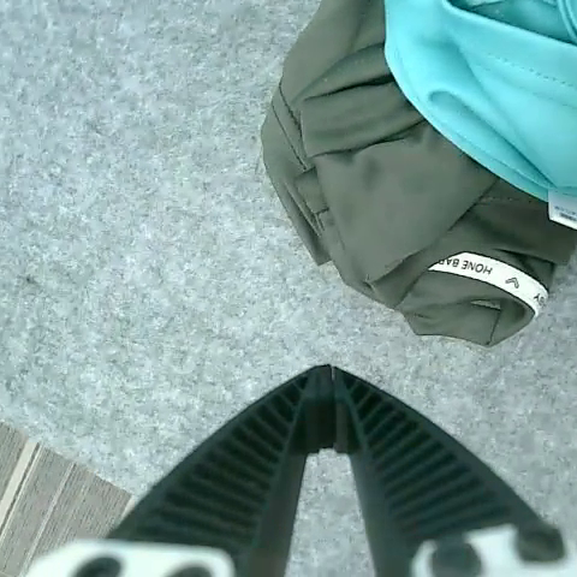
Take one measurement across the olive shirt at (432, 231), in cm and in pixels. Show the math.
Physical size ≈ 14.5 cm
Edges: (287, 56), (516, 332)
Size in the image = √((516 - 287)² + (332 - 56)²) = 359 px
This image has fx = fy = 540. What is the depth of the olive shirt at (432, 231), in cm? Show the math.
Depth = focal length · physical size / size in the image = 540 · 14.5 / 359 = 21.8 cm
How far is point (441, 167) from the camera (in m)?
0.20
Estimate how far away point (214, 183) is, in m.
0.24
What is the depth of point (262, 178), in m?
0.24
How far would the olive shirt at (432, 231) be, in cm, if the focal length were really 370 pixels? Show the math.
Depth = focal length · physical size / size in the image = 370 · 14.5 / 359 = 14.9 cm
